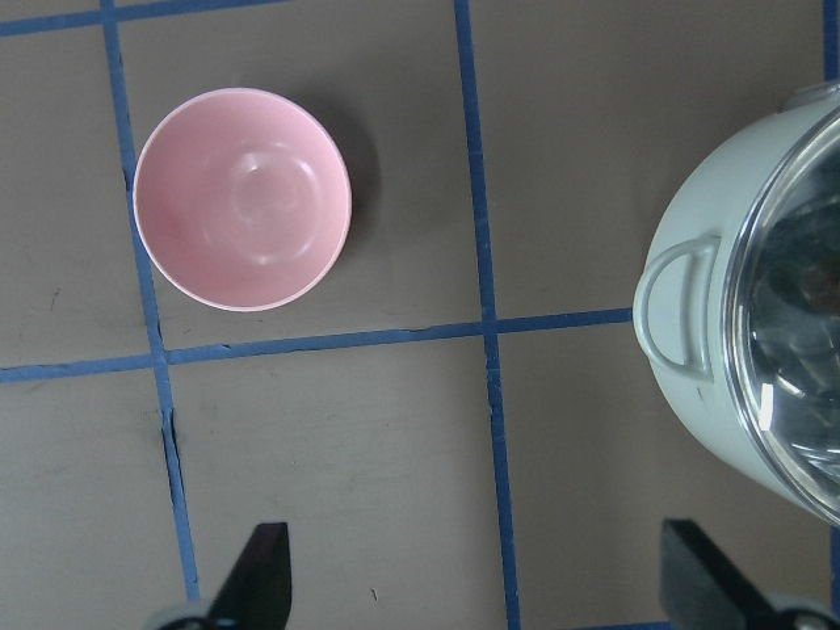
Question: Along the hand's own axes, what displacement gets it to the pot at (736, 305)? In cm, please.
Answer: 13.6 to the right, 4.9 up and 13.3 forward

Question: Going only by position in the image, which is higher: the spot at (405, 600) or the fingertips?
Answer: the fingertips

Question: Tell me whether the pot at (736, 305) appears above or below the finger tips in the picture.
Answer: above

